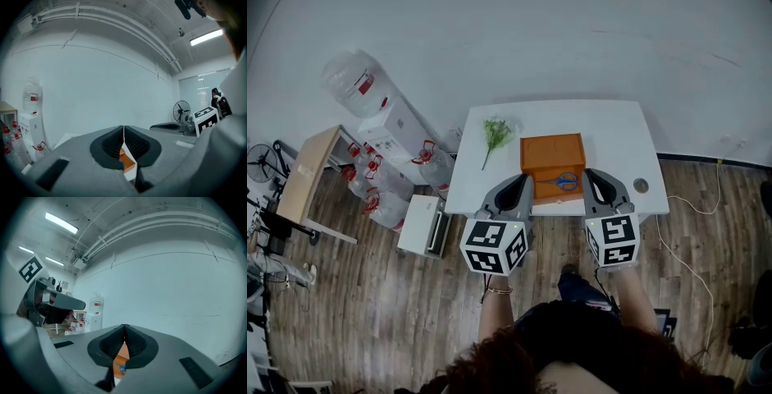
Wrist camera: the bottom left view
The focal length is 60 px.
camera depth of the surface at (155,268)	35.4 inches
depth at the surface at (143,255)	42.1 inches
farther one between the surface at (161,260) and the surface at (73,327)	The surface at (73,327)
the surface at (174,307) range from camera	25.6 inches
